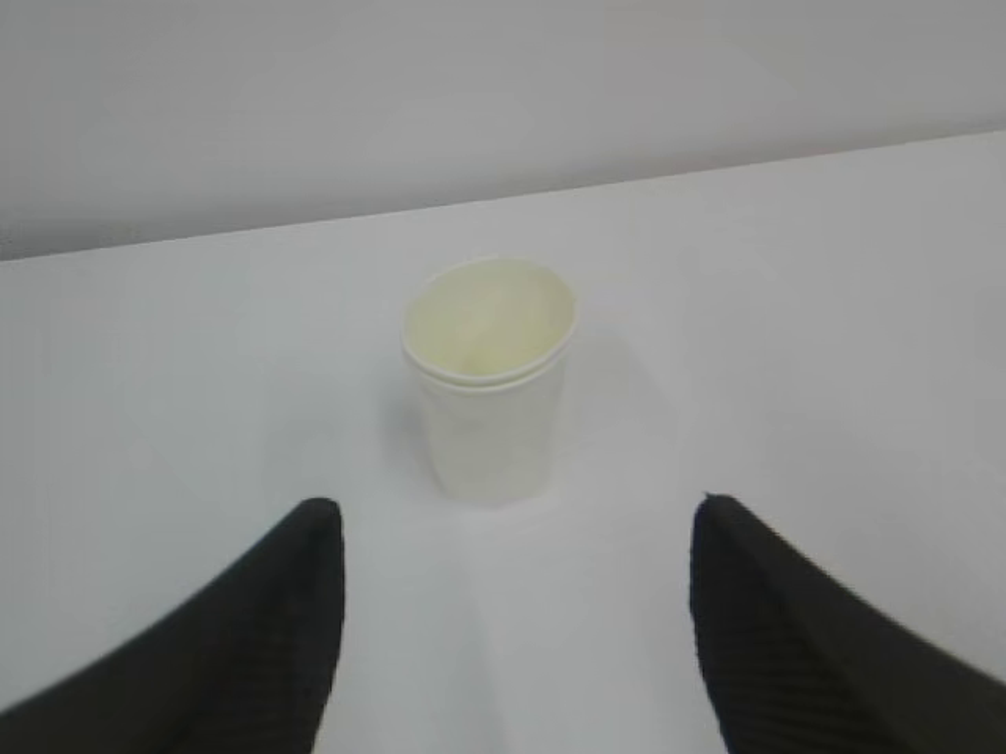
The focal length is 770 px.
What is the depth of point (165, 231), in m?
0.516
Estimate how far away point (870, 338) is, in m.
0.395
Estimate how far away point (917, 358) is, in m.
0.382
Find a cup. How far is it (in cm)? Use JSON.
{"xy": [491, 325], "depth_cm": 33.1}
